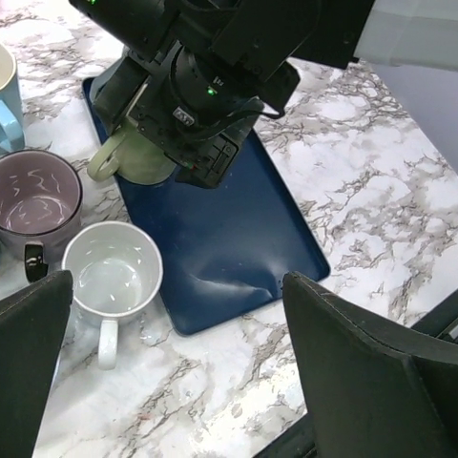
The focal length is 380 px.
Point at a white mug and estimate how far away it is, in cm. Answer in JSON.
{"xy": [114, 261], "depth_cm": 41.4}
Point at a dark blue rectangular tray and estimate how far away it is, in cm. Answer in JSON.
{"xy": [229, 240], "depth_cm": 46.7}
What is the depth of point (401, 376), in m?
0.066
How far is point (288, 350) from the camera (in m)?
0.433
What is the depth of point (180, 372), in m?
0.393
